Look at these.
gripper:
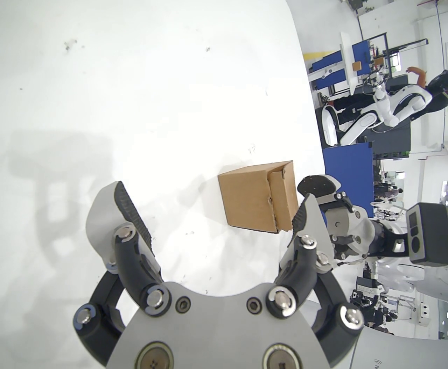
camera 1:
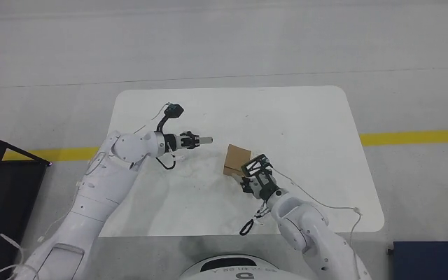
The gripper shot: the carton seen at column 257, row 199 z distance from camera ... 21.3 cm
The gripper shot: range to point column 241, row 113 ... 29.0 cm
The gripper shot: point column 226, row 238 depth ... 26.3 cm
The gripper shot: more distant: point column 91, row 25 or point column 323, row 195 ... point column 323, row 195
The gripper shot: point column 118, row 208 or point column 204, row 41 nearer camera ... point column 118, row 208
